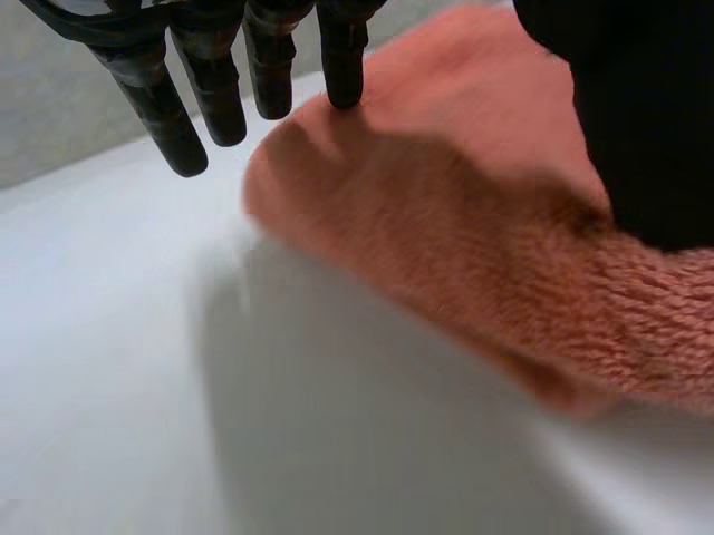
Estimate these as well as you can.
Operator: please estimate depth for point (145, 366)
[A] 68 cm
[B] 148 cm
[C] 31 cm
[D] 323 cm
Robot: C
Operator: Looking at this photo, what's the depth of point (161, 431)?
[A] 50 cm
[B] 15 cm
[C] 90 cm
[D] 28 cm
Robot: D
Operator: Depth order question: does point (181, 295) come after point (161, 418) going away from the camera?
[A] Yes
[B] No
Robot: A
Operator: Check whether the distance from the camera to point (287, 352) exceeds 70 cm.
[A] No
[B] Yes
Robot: A
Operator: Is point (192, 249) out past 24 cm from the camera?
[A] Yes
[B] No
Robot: A
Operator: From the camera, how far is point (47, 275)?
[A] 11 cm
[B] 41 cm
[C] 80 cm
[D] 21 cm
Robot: B
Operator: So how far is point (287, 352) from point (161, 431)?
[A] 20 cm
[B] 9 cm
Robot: B
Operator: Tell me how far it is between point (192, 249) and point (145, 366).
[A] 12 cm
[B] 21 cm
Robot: A
